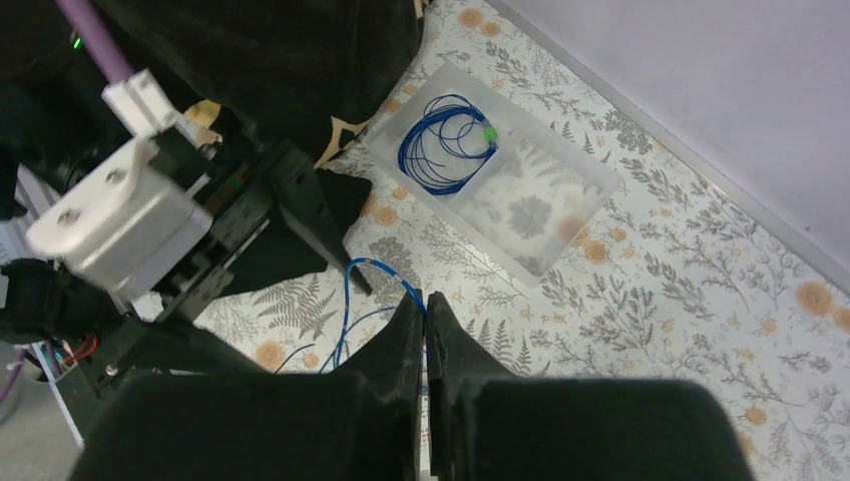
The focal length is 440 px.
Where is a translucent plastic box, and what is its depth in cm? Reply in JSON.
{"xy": [520, 210], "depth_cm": 58.6}
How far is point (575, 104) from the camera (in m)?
0.628
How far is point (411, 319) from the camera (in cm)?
11.0
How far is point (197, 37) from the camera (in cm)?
46.2
